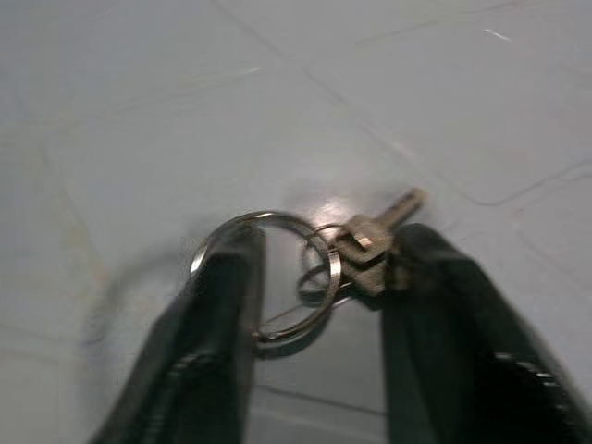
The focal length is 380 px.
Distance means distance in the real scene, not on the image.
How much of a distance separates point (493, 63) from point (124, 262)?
0.19 m

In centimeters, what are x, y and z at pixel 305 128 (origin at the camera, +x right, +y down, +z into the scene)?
(0.5, -3.5, 14.8)

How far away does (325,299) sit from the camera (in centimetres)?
10.2

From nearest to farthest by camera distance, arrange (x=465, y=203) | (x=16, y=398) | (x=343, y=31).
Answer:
(x=16, y=398)
(x=465, y=203)
(x=343, y=31)

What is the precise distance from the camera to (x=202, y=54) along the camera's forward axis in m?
0.18

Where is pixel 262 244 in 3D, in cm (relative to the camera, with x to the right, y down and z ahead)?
(-0.9, 0.8, 10.8)

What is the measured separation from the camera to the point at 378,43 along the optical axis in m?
0.19

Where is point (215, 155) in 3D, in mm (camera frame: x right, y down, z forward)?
(-28, -22, 136)

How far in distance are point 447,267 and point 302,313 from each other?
0.04 m

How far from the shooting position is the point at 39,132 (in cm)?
14.1

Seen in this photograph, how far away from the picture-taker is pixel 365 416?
86 mm

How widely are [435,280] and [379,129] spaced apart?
86mm

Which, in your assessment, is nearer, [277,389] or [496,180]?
[277,389]

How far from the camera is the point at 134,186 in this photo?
0.414 feet

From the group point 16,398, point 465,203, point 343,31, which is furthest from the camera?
point 343,31

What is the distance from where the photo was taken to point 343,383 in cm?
9.0

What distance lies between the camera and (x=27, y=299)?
101 millimetres

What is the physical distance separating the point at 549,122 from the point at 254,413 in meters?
0.16

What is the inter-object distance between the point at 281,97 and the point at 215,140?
0.122 feet

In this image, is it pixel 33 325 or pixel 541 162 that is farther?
pixel 541 162

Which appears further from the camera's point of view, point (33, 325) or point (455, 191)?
point (455, 191)

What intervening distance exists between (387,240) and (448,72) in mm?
113

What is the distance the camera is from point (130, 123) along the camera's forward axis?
146 mm
